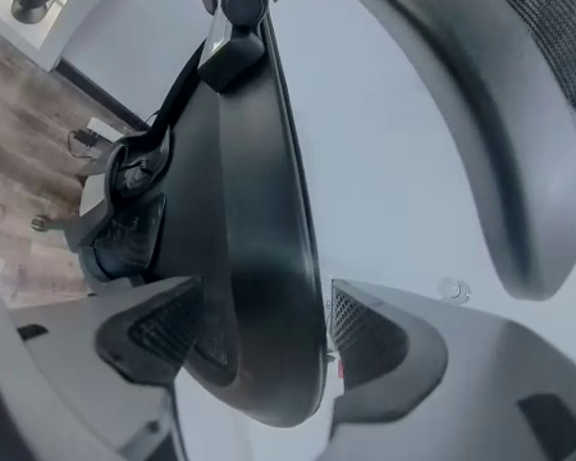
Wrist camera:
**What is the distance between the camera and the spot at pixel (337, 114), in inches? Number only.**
32.0

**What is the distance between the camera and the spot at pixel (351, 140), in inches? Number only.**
30.5

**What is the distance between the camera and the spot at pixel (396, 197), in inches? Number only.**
27.4

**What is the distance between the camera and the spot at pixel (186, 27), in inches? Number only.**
15.9

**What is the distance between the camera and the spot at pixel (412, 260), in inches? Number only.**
25.2

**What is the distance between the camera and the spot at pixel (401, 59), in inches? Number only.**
24.8

